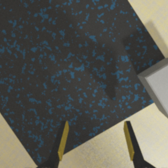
Prompt: What's the range from the camera to the surface at (141,70)? In inches, please. Round it. Format: JSON
Response: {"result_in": 7}

Prompt: Please compare the surface at (150,134) and the surface at (33,110) and say which is nearer to the camera. Format: JSON
Response: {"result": "surface at (150,134)"}

Prompt: Estimate how far the surface at (19,99) lies from the surface at (50,26) in the physical scene. In inches, please. Round it. Format: JSON
Response: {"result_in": 5}

Prompt: For this image, determine the depth of the surface at (22,130). In inches, please. Round it. Format: JSON
Response: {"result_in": 9}

Prompt: Distance of the surface at (50,26) from camera < 10 inches? Format: JSON
Response: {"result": true}

Prompt: Where along the depth axis is the surface at (19,99), counting from the camera? In inches, please. Round it. Format: JSON
Response: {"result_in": 9}

Prompt: Along the viewing direction, how far away is the surface at (51,99)? In inches, please. Round it. Format: JSON
Response: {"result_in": 8}

